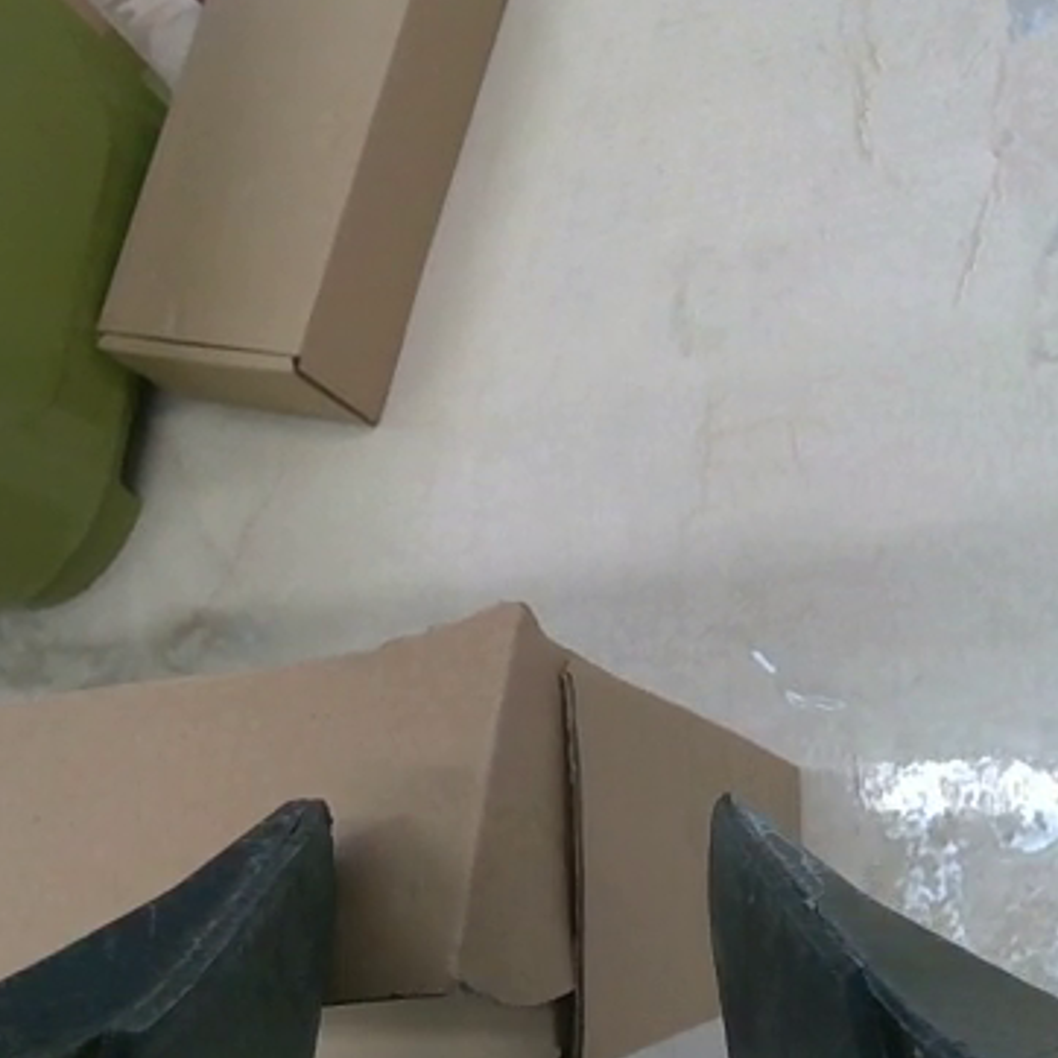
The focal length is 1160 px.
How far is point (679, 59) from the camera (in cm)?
39.1
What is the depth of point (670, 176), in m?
0.38
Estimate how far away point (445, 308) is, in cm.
41.0
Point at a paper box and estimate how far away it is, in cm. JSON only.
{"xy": [270, 264], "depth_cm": 37.8}
